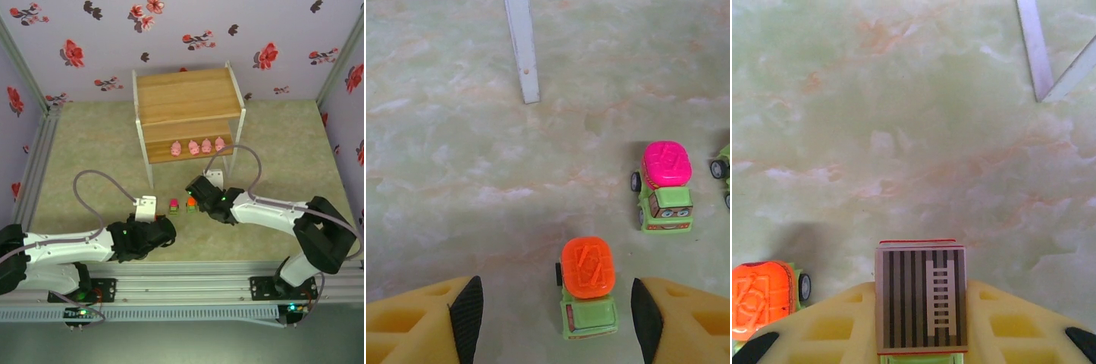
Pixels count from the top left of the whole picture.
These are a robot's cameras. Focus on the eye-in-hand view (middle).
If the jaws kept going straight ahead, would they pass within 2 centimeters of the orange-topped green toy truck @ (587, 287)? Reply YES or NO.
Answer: NO
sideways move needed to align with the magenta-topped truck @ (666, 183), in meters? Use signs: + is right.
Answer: 0.060
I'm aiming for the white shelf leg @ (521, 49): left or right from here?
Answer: left
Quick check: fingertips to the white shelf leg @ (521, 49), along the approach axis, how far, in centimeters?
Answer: 12.6
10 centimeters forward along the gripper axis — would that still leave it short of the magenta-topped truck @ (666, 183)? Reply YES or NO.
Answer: NO
